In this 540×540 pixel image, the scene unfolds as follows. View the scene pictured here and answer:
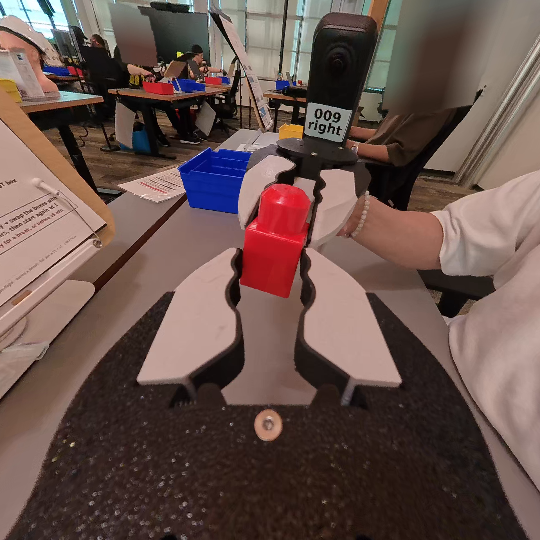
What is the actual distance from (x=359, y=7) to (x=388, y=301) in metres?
6.881

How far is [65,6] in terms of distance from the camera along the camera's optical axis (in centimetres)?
463.6

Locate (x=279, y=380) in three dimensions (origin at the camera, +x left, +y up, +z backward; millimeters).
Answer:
(-12, -140, -289)

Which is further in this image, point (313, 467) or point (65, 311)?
point (65, 311)

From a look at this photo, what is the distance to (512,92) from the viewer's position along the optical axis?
8.898 ft

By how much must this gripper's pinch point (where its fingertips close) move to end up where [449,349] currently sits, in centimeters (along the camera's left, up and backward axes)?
(-27.2, -13.1, -20.2)

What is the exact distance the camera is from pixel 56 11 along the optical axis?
4.605 metres

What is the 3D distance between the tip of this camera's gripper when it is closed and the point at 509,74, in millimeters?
4595

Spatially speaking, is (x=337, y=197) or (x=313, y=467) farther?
(x=337, y=197)

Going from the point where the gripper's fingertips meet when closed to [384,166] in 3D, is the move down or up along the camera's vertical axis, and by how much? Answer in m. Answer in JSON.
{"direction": "up", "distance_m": 0.487}

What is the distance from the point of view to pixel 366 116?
483.9 cm

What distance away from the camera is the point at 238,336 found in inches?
2.89

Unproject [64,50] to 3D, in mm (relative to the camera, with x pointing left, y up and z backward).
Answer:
(3354, 3588, -3703)

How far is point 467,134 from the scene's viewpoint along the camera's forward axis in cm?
316.5

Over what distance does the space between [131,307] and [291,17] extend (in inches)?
288.11

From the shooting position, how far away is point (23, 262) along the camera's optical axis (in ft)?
0.786

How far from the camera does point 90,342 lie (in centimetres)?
30.7

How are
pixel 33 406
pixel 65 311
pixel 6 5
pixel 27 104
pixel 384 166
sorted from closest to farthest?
pixel 33 406, pixel 65 311, pixel 384 166, pixel 27 104, pixel 6 5

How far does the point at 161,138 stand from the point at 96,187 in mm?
1803

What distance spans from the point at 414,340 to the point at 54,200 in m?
0.395

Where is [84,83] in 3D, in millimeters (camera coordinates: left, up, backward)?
(2899, 2917, -3547)

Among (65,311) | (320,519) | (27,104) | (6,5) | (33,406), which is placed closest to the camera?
(320,519)

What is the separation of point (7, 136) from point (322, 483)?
42.1 cm

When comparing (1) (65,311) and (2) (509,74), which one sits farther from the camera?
(2) (509,74)

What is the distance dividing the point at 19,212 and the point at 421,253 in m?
0.550

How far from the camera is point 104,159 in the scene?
113.91 inches

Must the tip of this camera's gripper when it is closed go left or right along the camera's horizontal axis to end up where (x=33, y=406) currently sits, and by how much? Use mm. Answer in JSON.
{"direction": "left", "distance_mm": 259}
